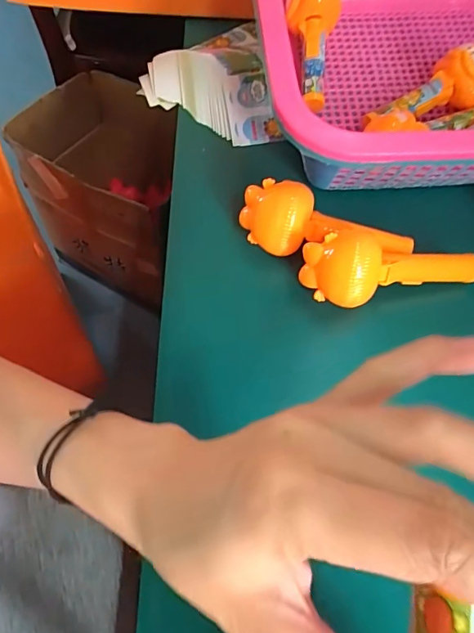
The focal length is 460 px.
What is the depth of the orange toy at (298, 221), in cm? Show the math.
Edges: (238, 221), (413, 240)
Real size ≈ 12.0 cm
Apparent size = √((413 - 238)² + (240 - 221)²) = 176 px
Depth = focal length × real size / apparent size = 460 × 12.0 / 176 = 31.4 cm
